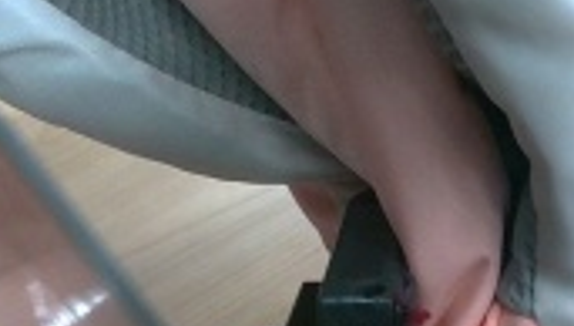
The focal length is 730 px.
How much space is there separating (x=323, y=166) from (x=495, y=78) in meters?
0.036

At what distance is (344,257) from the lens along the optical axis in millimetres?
86

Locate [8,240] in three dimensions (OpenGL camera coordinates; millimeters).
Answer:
(-98, -29, -287)

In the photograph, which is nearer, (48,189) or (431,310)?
(431,310)

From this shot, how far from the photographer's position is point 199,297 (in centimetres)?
29.1

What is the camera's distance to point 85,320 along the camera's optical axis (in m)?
0.280

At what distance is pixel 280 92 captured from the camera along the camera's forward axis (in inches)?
3.64

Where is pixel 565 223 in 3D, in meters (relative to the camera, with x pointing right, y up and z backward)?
(0.028, -0.006, -0.069)

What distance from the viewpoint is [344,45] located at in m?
0.080

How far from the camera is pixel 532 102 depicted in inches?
2.55

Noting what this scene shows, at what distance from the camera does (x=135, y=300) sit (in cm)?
27.4

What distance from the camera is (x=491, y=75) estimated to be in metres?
0.065

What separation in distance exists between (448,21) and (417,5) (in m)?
0.011

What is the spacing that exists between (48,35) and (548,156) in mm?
59

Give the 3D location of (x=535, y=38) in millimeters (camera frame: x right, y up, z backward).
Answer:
(22, 11, -62)

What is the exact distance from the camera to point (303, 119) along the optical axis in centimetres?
9.2

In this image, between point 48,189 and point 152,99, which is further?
point 48,189

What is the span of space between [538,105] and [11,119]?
28.5 centimetres

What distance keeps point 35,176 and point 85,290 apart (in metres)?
0.082
